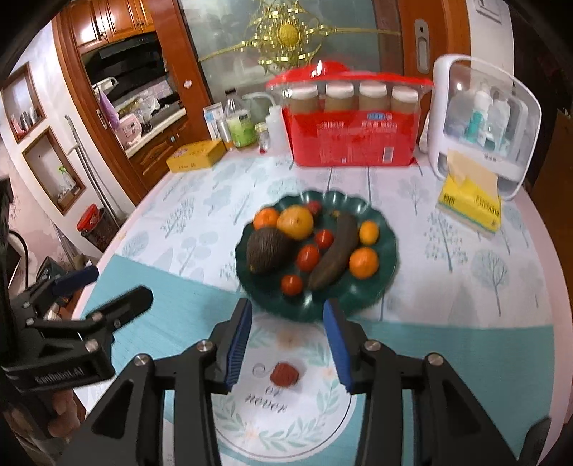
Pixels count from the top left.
Q: Which is nearer to the camera, would you say: the small red fruit at column 284, row 373 or the yellow fruit at column 297, row 222?
A: the small red fruit
Q: Which is at less depth: the dark banana at column 335, row 256 or the round white mat at column 297, row 422?
A: the round white mat
Q: Guess how far the avocado at column 266, row 250 is from the lens.
A: 292 millimetres
Q: How far from the camera would you say the dark green plate at column 388, row 244 is?
A: 297 millimetres
Q: Ignore everything else; how wide is the avocado at column 266, row 250?
A: 61 millimetres
